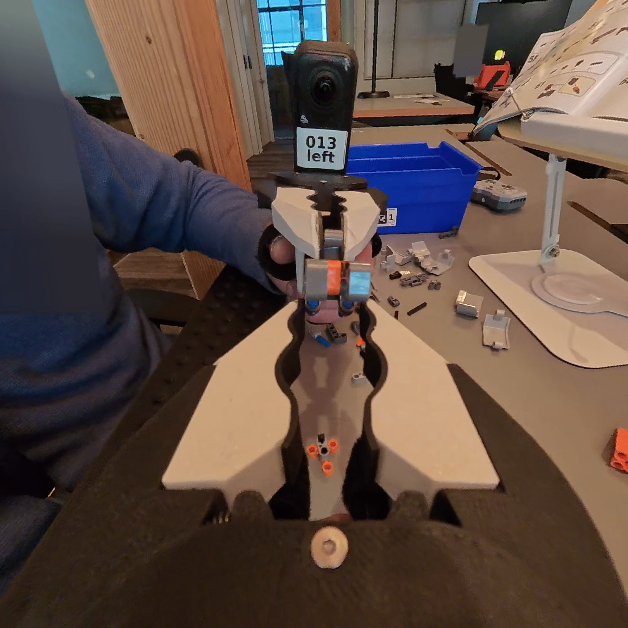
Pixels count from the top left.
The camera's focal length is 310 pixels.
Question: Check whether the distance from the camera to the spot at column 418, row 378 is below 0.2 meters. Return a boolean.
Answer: True

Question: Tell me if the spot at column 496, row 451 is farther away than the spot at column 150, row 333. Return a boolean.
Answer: False

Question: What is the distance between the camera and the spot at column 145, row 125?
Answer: 0.693 meters.

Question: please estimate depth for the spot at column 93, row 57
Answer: 2.709 meters.

